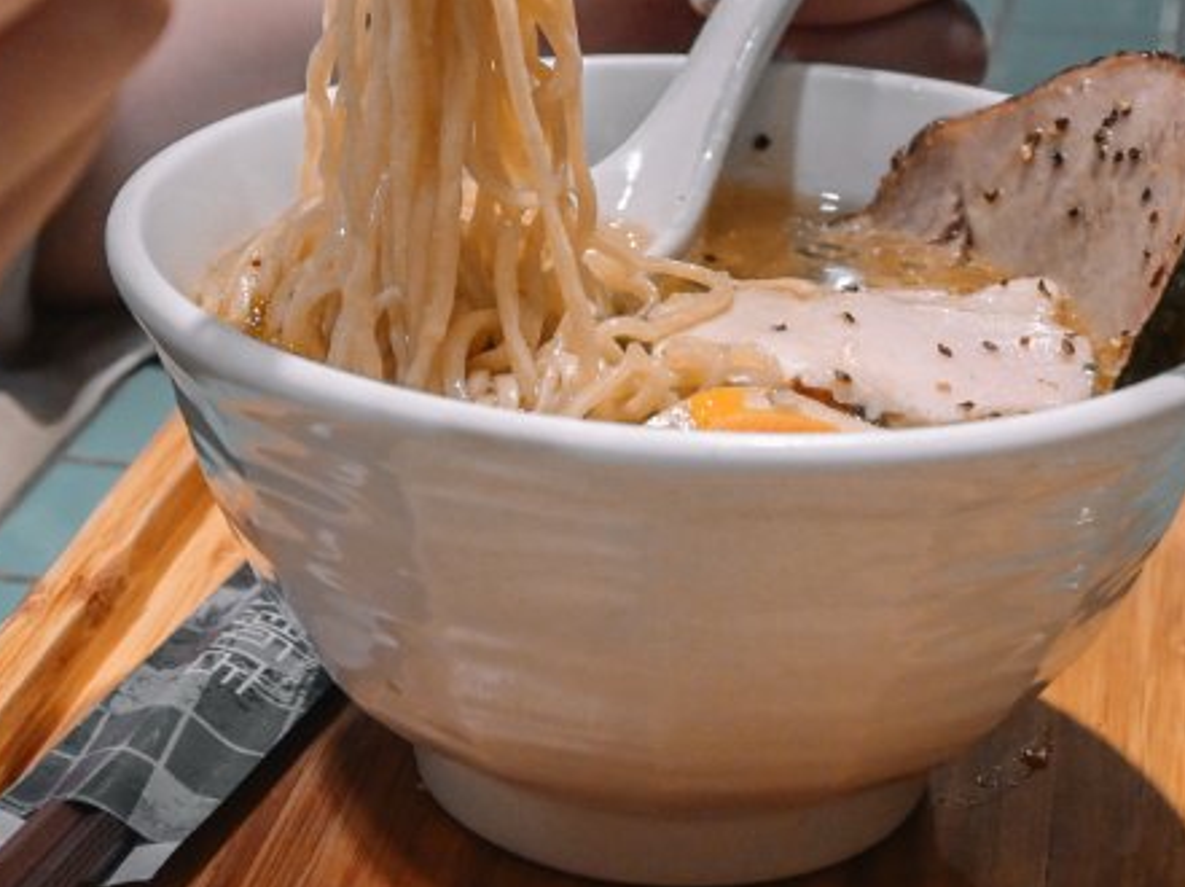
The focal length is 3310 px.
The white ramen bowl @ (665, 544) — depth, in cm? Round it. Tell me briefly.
The estimated depth of the white ramen bowl @ (665, 544) from the camera is 48cm.

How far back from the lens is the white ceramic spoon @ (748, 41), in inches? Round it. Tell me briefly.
The white ceramic spoon @ (748, 41) sits 26in from the camera.

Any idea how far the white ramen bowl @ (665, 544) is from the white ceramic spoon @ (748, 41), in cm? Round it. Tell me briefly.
Going straight from the white ramen bowl @ (665, 544) to the white ceramic spoon @ (748, 41) covers 19cm.

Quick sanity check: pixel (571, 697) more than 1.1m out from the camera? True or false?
False

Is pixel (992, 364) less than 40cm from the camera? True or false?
False

